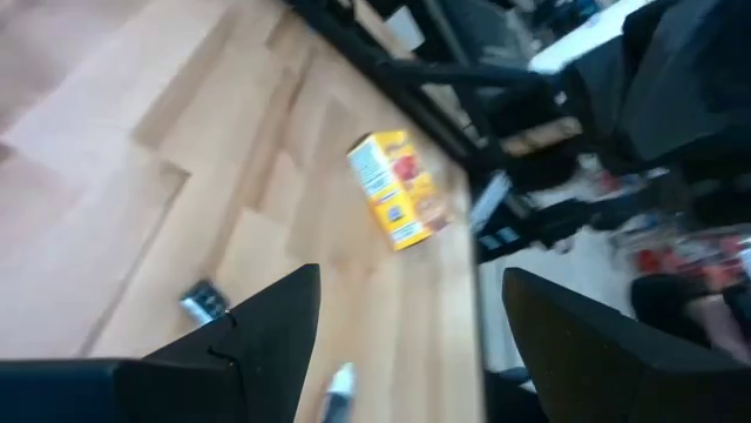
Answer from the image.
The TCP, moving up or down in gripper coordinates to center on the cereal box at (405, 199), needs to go 6cm down.
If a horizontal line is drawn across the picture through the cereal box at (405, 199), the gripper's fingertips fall below it.
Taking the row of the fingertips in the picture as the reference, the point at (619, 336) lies below it.
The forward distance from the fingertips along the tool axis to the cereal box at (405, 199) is 27cm.
